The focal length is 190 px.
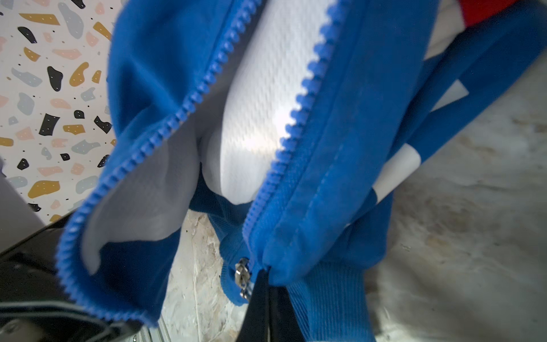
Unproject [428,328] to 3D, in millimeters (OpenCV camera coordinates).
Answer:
(80, 75, 97)

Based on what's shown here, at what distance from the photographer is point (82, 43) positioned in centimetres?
47.6

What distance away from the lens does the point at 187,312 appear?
0.24m

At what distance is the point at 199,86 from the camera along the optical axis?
0.179ft

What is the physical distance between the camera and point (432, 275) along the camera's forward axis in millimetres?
99

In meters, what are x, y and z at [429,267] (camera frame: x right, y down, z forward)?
(0.083, 0.048, 0.100)

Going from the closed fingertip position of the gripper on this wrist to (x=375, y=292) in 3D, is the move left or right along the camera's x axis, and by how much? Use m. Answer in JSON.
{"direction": "right", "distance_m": 0.064}

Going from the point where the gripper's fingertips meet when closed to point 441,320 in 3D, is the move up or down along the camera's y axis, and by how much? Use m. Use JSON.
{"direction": "down", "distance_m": 0.019}

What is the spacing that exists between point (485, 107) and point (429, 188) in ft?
0.14

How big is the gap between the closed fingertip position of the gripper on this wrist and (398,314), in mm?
77

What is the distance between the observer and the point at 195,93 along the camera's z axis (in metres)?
0.06

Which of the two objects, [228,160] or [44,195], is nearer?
[228,160]

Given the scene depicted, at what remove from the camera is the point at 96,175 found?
0.56 meters

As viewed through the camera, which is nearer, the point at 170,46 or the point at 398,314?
the point at 170,46

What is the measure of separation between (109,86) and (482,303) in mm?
174

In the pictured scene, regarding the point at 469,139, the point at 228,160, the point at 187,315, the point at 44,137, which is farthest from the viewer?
the point at 44,137

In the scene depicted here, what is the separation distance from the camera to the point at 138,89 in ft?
0.21

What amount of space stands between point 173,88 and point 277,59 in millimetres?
32

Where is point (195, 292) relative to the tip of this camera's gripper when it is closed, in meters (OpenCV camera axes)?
(-0.090, 0.091, 0.142)

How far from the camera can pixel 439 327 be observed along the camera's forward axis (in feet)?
0.31

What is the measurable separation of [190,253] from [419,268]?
0.25 metres

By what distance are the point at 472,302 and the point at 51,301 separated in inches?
7.48

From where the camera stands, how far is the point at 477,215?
0.09 m

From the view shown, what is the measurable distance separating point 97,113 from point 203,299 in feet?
1.90

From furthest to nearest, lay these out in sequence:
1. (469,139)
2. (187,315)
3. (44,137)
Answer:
(44,137) > (187,315) > (469,139)

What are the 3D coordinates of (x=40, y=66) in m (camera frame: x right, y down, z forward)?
(-0.530, -0.224, 0.445)

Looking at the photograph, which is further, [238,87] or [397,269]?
[397,269]
